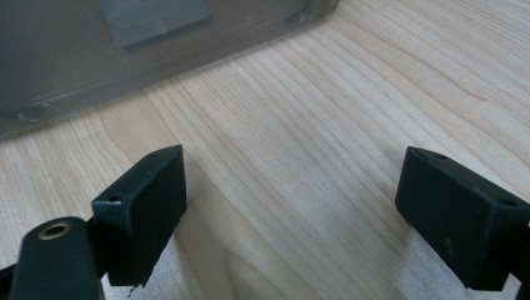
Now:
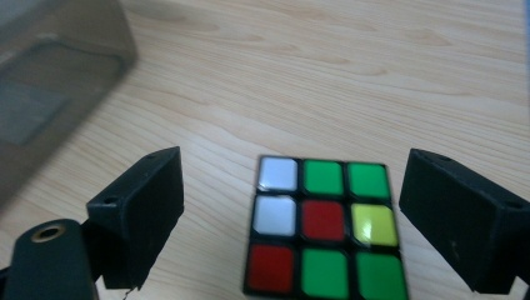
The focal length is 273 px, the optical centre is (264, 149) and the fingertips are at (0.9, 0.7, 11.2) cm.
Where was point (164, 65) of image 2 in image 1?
[404, 9]
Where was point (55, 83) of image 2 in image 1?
out of view
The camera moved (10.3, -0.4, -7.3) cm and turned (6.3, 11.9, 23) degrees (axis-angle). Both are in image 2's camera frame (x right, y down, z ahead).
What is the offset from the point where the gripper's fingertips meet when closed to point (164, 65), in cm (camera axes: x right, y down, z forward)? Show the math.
Match in image 1: (404, 9)
Lens distortion: small
With the camera's turn undone = (404, 9) rotated by (-6.3, -11.9, -23) degrees = (283, 23)
Parallax in x = 283 - 164 = 119 px
Pixels from centre = 283 - 264 = 19 px
Depth = (focal length * move right - pixels from centre * move ahead) / parallax = (273 * 10.3 - 19 * (-7.3)) / 119 = (2811.9 - (-138.7)) / 119 = 2950.6 / 119 = 24.8 cm
Right of the camera = (x - centre x) * depth / focal length = (164 - 264) * 24.8 / 273 = -9.1 cm
Down from the camera = (y - centre y) * depth / focal length = (65 - 149) * 24.8 / 273 = -7.6 cm
Offset = (right, down, depth) - fingertips = (-9.1, -7.6, 24.8) - (0.9, 0.7, 11.2) = (-10.0, -8.3, 13.6) cm
Between the fingers? no
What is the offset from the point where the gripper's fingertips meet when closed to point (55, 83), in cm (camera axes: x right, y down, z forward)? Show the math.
Match in image 1: out of view, so can't triangulate
Depth by eye ~ 23.6 cm
Right of the camera ~ -18.3 cm
Down from the camera ~ -5.8 cm
Offset = (right, down, depth) - fingertips = (-18.3, -5.8, 23.6) - (0.9, 0.7, 11.2) = (-19.2, -6.5, 12.4) cm
Between the fingers? no
